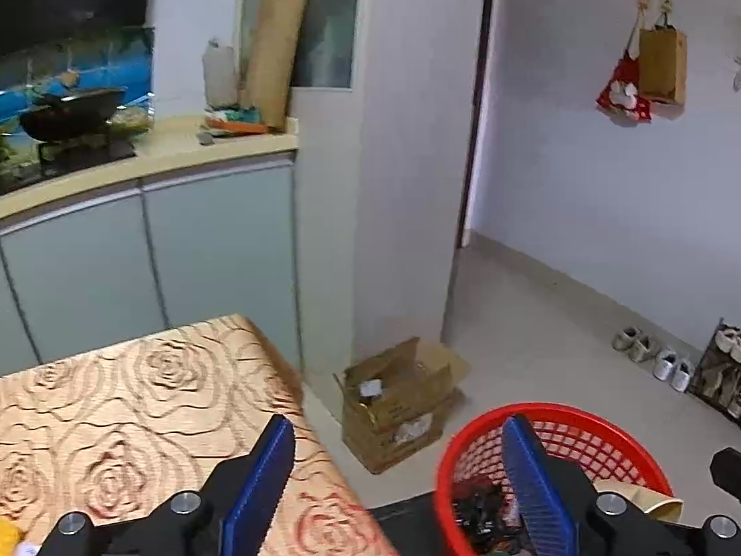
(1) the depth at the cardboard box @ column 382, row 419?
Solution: approximately 0.96 m
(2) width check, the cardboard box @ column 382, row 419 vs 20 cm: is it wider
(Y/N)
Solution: Y
